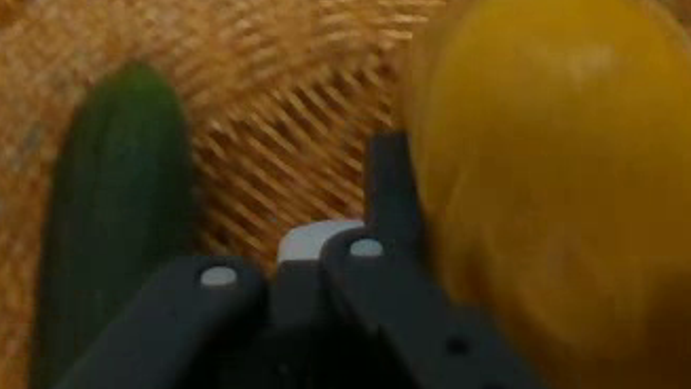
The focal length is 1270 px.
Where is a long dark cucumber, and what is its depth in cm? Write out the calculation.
Position in the image: (117, 204)
Opposite edges: (43, 230), (201, 248)
Size in the image = sqrt((201 - 43)^2 + (248 - 230)^2) = 159 px
Actual size: about 4.1 cm
Depth = focal length * actual size / size in the image = 1270 * 4.1 / 159 = 32.7 cm
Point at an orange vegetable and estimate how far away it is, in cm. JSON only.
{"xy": [567, 119], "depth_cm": 15.4}
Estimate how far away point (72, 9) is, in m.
0.328
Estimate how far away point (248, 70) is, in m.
0.352
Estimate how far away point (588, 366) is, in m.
0.154
